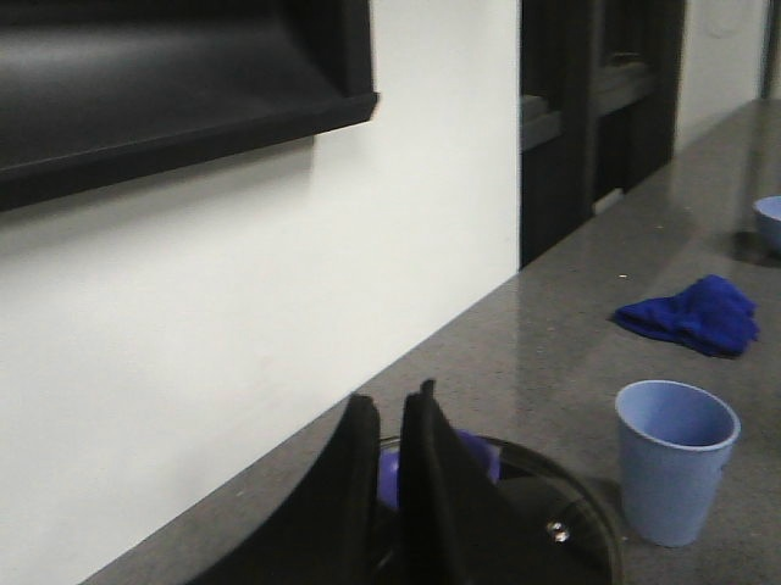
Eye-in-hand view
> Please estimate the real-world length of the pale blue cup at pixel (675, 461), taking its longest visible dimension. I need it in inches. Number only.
5
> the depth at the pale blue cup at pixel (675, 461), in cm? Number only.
42
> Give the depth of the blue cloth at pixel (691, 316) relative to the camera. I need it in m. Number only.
0.74
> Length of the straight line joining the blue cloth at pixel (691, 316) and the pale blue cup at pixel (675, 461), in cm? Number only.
36
